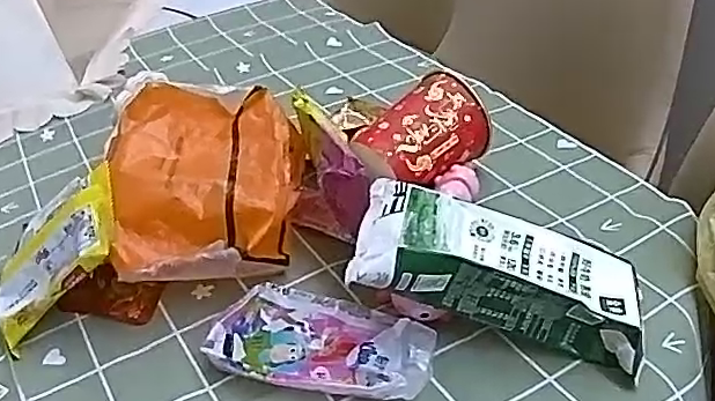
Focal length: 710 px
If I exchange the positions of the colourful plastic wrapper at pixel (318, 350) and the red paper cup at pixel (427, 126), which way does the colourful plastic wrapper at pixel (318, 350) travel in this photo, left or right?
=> right
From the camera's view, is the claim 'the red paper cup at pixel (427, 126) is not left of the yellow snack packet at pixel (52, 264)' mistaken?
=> no
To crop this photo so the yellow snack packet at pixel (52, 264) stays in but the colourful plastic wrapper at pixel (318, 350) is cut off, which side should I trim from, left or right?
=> right
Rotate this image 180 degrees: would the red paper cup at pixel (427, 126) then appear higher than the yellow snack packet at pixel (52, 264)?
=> no
